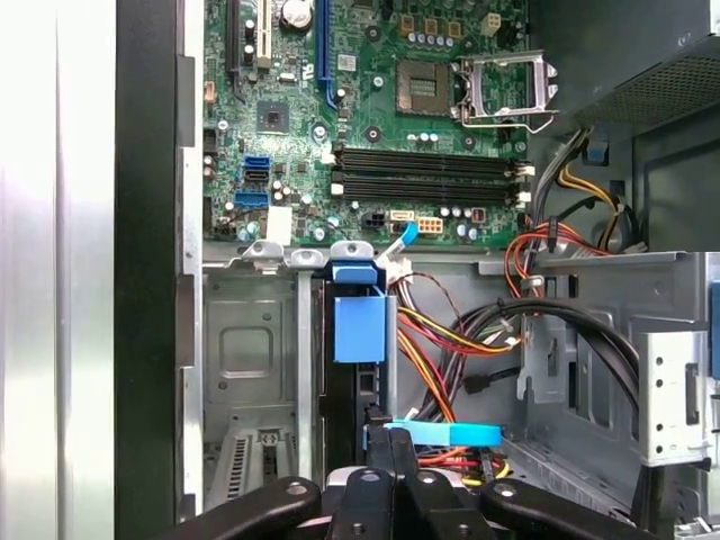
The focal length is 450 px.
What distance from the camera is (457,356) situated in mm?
289

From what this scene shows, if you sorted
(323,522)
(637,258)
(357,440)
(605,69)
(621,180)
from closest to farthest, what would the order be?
1. (323,522)
2. (357,440)
3. (637,258)
4. (605,69)
5. (621,180)

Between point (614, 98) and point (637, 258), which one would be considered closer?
point (637, 258)

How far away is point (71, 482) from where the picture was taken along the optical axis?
297mm

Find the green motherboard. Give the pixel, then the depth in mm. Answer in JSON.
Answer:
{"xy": [371, 124], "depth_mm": 322}

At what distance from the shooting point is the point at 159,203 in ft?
0.482

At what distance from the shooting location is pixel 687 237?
332mm

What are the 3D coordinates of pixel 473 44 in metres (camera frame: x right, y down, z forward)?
(0.086, -0.177, 0.338)

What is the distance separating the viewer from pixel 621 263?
0.251 meters

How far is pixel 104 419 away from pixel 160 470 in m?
0.194

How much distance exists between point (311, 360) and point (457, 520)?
0.098 m

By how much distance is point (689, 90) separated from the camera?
0.901 ft

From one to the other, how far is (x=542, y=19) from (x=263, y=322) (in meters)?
0.313

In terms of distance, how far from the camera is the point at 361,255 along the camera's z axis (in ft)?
0.570

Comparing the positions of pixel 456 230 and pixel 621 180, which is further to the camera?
pixel 621 180

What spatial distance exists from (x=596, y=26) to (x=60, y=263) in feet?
1.271

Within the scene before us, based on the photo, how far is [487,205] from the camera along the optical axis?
0.337 metres

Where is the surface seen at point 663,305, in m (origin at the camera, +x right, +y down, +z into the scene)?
(0.156, 0.015, 0.227)
